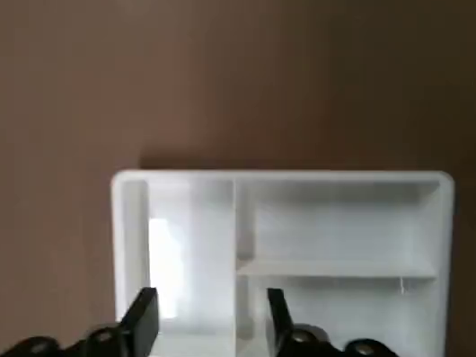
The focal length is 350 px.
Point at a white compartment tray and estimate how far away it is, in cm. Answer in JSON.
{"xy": [338, 231], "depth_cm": 26.5}
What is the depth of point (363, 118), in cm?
26.0
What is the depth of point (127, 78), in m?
0.270
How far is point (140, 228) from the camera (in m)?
0.271
